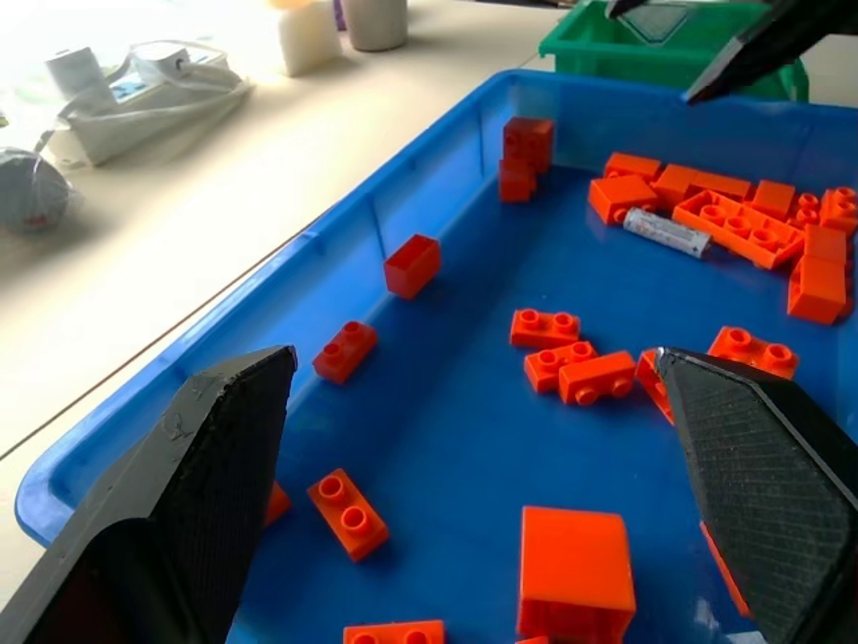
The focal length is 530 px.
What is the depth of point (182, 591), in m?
0.061
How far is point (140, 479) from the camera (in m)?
0.060
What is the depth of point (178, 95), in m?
0.443
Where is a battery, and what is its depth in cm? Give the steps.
Pixel: (675, 235)
Endpoints: (626, 216), (707, 248)
Span in pixels = √((707 - 626)² + (248 - 216)²) = 87 px
Physical span ≈ 4.5 cm
Depth = focal length · physical span / span in pixels = 530 · 4.5 / 87 = 27.4 cm
